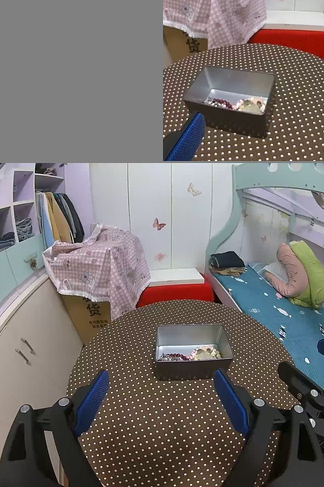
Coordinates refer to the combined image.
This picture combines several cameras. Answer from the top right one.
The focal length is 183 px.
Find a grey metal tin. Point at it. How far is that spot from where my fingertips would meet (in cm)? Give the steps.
Where the fingertips would meet: pixel (270, 115), depth ≈ 12.9 cm
Grey metal tin: pixel (194, 88), depth ≈ 32.3 cm
Forward = object depth - fingertip depth = 32.3 - 12.9 = 19.4 cm
Right of the fingertips ≈ -14.0 cm
Down from the fingertips ≈ 0.6 cm
Straight-line distance = √(forward² + right² + down²) = √(19.4² + (-14.0)² + 0.6²) = 23.9 cm
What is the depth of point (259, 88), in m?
0.36
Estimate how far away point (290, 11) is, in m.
1.63
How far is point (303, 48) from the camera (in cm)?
144.5
